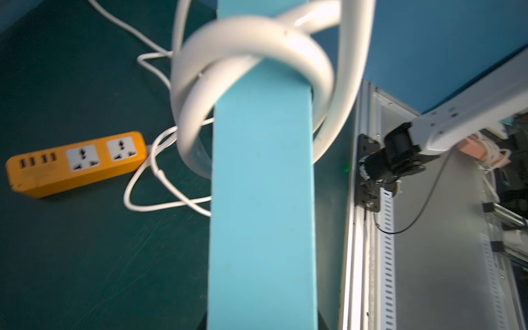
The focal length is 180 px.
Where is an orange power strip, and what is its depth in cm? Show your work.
Position in the image: (46, 172)
Edges: (73, 144), (81, 185)
Apparent span = √((81 - 73)² + (185 - 144)²) = 42 px
Physical span ≈ 5.5 cm
Distance = focal length × physical span / apparent span = 180 × 5.5 / 42 = 23.6 cm
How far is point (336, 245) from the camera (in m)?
0.383
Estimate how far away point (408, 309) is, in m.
0.392
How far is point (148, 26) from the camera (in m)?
0.382
